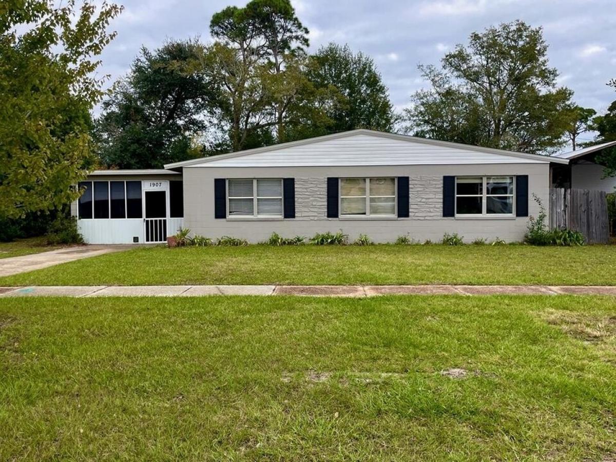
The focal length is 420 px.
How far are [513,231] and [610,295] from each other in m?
8.55

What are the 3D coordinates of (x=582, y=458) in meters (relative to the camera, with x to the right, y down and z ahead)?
(1.52, 1.25, 2.29)

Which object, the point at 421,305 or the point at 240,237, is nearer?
the point at 421,305

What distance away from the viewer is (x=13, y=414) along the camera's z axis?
2.80 metres

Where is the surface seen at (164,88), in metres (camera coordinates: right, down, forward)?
(-8.49, -8.40, 24.52)

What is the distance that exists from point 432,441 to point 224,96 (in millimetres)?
25902

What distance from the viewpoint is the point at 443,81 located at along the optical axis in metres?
29.5

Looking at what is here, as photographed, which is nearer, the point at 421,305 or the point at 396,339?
the point at 396,339

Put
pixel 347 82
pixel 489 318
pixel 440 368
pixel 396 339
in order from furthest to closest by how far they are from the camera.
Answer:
1. pixel 347 82
2. pixel 489 318
3. pixel 396 339
4. pixel 440 368

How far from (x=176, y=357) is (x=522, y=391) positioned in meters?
2.85

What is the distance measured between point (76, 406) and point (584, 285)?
7457 millimetres

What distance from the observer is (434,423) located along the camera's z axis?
264 cm

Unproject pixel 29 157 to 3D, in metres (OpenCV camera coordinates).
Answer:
(-2.99, -0.78, 4.45)

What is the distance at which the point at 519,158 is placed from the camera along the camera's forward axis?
14023 mm

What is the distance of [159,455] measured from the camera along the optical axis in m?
2.35

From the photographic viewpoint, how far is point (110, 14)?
5145mm

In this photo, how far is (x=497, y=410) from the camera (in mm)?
2770

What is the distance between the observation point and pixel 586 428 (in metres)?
2.56

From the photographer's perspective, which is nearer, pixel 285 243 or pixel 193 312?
pixel 193 312

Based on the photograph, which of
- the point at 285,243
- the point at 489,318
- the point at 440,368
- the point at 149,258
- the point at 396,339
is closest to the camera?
the point at 440,368

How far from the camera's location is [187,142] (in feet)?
84.2

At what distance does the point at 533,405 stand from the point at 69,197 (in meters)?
5.07

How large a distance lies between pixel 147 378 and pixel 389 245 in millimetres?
11389
